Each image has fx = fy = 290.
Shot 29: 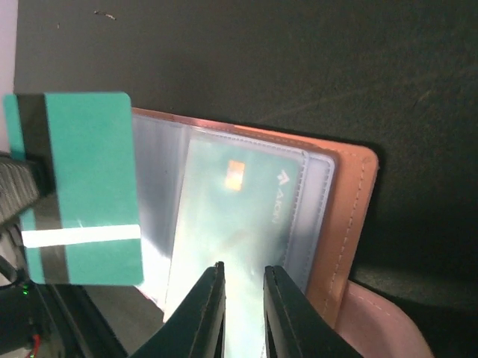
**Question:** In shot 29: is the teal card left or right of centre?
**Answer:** left

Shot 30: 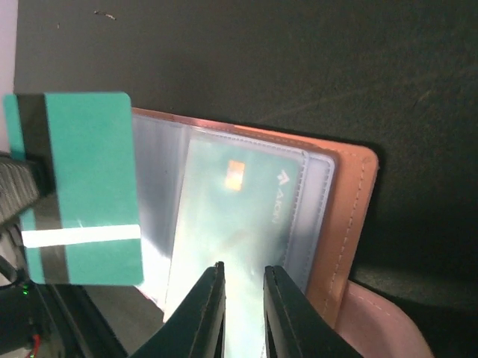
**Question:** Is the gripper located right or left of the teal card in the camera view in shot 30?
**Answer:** right

